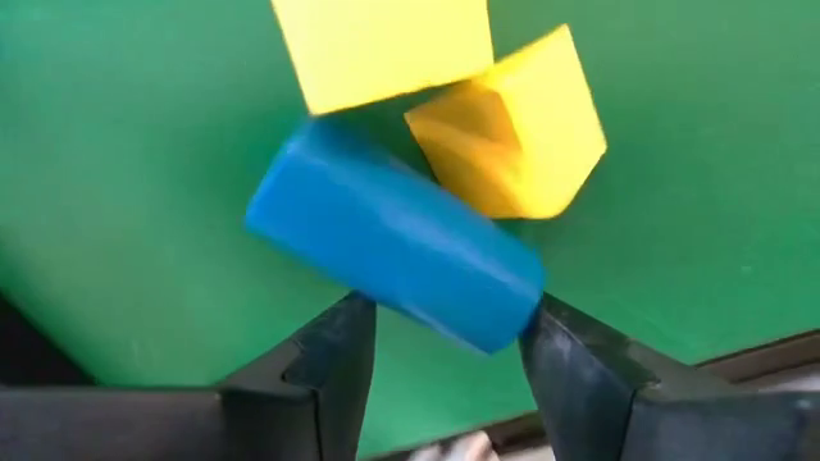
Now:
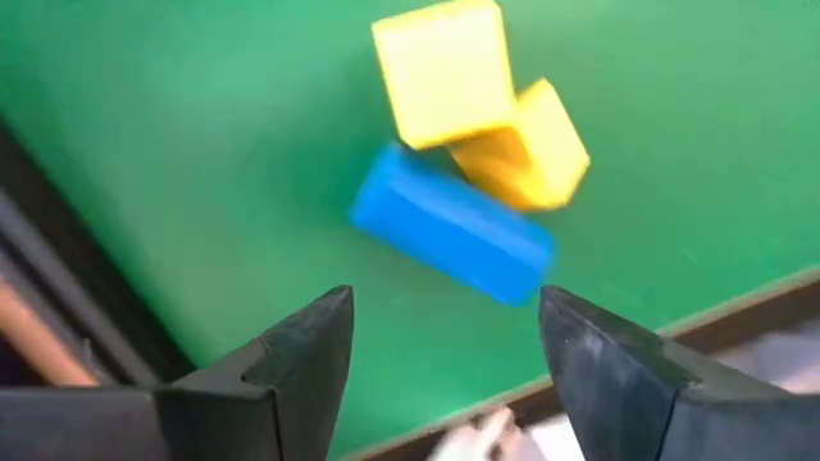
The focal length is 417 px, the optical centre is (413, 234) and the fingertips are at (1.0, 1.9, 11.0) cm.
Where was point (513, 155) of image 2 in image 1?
[493, 129]
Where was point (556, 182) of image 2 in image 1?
[559, 174]
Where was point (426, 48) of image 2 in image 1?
out of view
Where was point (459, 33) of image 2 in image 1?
out of view
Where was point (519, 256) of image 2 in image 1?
[491, 286]
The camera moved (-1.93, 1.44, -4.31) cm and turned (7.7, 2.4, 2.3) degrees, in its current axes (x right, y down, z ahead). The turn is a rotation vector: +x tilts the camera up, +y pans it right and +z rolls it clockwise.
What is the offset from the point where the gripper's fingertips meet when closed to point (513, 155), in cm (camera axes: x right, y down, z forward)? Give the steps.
Match in image 1: (493, 129)
Lens distortion: small
With the camera's turn undone = (493, 129) rotated by (-7.7, -2.4, -2.3) degrees = (470, 185)
Parallax in x = 470 - 513 = -43 px
Pixels from centre = 470 - 413 = 57 px
Depth = (focal length * move right - pixels from centre * move ahead) / parallax = (417 * (-1.93) - 57 * (-4.31)) / (-43) = (-804.81 - (-245.67)) / (-43) = -559.14 / (-43) = 13.0 cm
Right of the camera = (x - centre x) * depth / focal length = (513 - 413) * 13.0 / 417 = 3.1 cm
Down from the camera = (y - centre y) * depth / focal length = (155 - 234) * 13.0 / 417 = -2.5 cm
From the fingertips = (right, down, depth) - fingertips = (3.1, -2.5, 13.0) - (1.0, 1.9, 11.0) = (2.1, -4.4, 2.0) cm
Would closing now pinch that exact spot? no
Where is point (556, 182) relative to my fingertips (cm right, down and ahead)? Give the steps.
Match in image 1: (559, 174)
Lens distortion: small
With the camera's turn undone = (559, 174) rotated by (-7.7, -2.4, -2.3) degrees = (537, 226)
Parallax in y = 226 - 182 = 44 px
Pixels from centre = 226 - 234 = -8 px
Depth = (focal length * move down - pixels from centre * move ahead) / parallax = (417 * 1.44 - (-8) * (-4.31)) / 44 = (600.48 - 34.48) / 44 = 566 / 44 = 12.9 cm
Right of the camera = (x - centre x) * depth / focal length = (556 - 413) * 12.9 / 417 = 4.4 cm
Down from the camera = (y - centre y) * depth / focal length = (182 - 234) * 12.9 / 417 = -1.6 cm
From the fingertips = (right, down, depth) - fingertips = (4.4, -1.6, 12.9) - (1.0, 1.9, 11.0) = (3.4, -3.5, 1.9) cm
Would closing now pinch that exact spot? no
